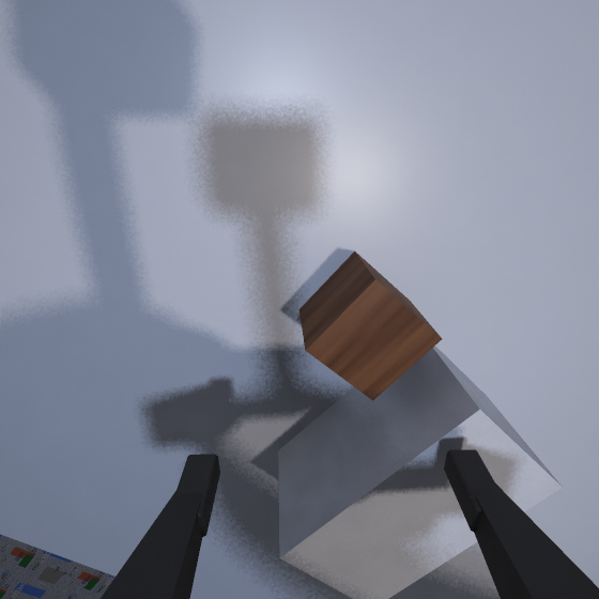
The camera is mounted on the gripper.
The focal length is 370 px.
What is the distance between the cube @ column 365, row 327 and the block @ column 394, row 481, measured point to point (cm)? 5.6 centimetres or so.
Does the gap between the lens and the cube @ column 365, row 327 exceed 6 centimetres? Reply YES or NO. YES.
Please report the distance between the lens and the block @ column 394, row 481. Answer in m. I'd say 0.132 metres.
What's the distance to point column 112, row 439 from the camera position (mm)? The depth is 185 millimetres.
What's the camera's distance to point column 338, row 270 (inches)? Looks like 6.1 inches.
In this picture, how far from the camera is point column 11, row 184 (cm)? Approximately 13.6 centimetres.
